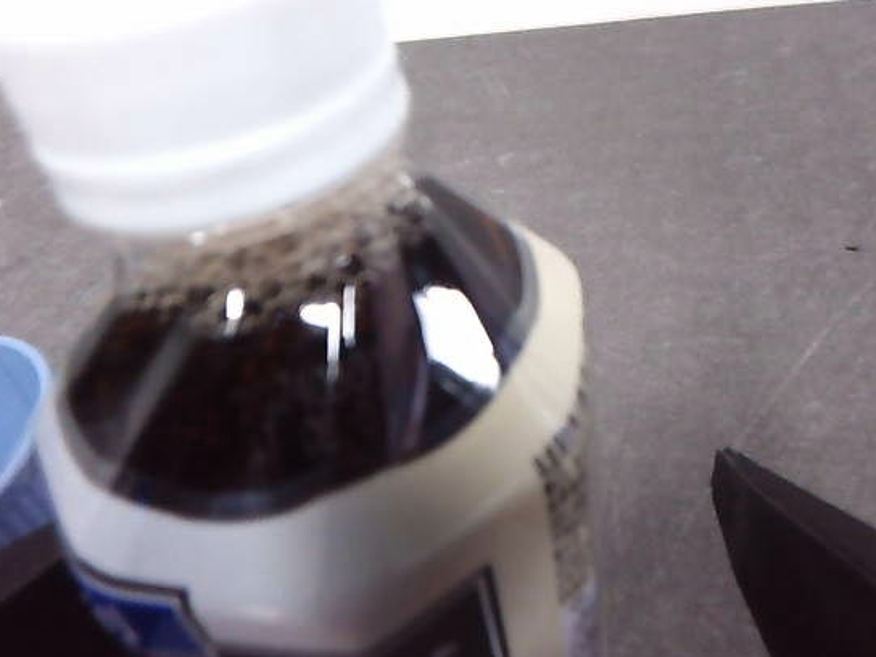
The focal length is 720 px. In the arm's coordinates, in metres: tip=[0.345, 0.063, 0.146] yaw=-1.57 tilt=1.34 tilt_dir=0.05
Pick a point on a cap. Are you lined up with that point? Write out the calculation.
Cap: at (198, 70)
Going straight down, the gripper lands at: (458, 476)
Error right in the picture ≈ -0.009 m
Error up in the picture ≈ -0.016 m (as if seen from straight overhead; perspective puts the point's pixel above the landing spot)
Picture right, in the arm's axes = (cos(yaw), sin(yaw)) = (cos(-1.57), sin(-1.57)) = (0.001, -1.000)
Picture up, in the arm's axes = (-sin(yaw), cos(yaw)) = (1.000, 0.001)
Move = error right × picture right + error up × picture up = -0.009 × (0.001, -1.000) + (-0.016) × (1.000, 0.001) = (-0.016, 0.009) m
Goal = tip + move = (0.345, 0.063) + (-0.016, 0.009) = (0.329, 0.072) m
Length of the move = √((-0.016)² + 0.009²) = 0.018 m
Lined up (within 0.02 m)? 0.018 < 0.02, so yes
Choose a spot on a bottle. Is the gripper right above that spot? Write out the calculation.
Bottle: at (313, 429)
Going straight down, the gripper lands at: (458, 476)
Error right in the picture ≈ -0.003 m
Error up in the picture ≈ -0.036 m (as if seen from straight overhead; perspective puts the point's pixel above the landing spot)
Picture right, in the arm's axes = (cos(yaw), sin(yaw)) = (cos(-1.57), sin(-1.57)) = (0.001, -1.000)
Picture up, in the arm's axes = (-sin(yaw), cos(yaw)) = (1.000, 0.001)
Move = error right × picture right + error up × picture up = -0.003 × (0.001, -1.000) + (-0.036) × (1.000, 0.001) = (-0.036, 0.003) m
Goal = tip + move = (0.345, 0.063) + (-0.036, 0.003) = (0.309, 0.066) m
Length of the move = √((-0.036)² + 0.003²) = 0.036 m
Lined up (within 0.02 m)? 0.036 ≥ 0.02, so no
